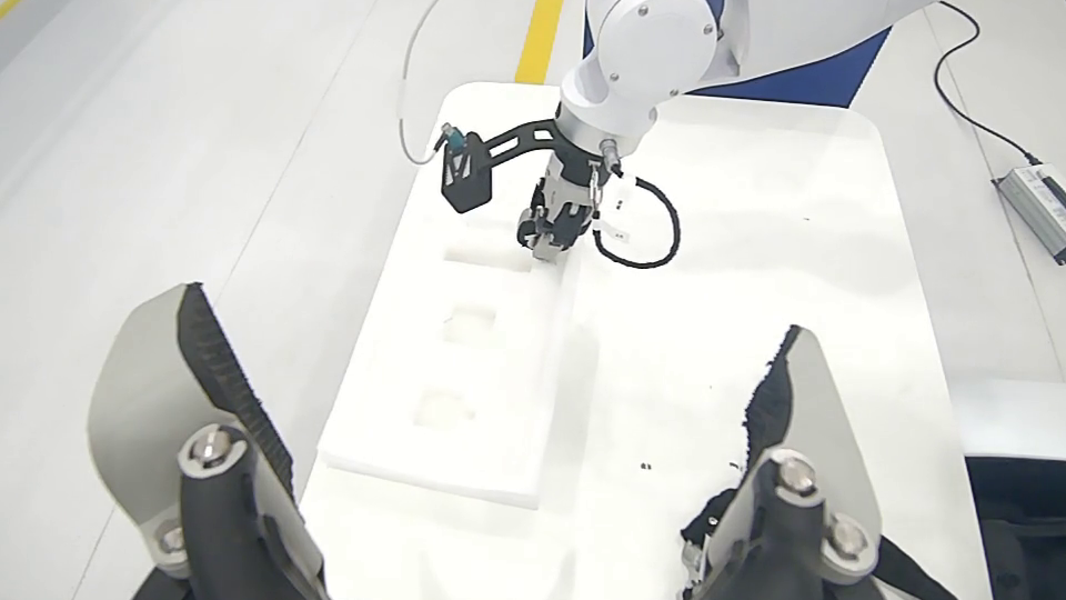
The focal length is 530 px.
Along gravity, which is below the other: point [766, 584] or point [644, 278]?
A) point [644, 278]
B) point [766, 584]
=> A
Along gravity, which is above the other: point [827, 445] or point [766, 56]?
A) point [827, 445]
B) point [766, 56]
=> A
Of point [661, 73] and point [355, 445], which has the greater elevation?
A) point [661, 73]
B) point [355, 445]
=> A
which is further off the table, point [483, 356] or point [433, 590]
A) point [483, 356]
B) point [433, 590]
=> A
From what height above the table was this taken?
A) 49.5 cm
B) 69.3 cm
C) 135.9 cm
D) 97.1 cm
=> A
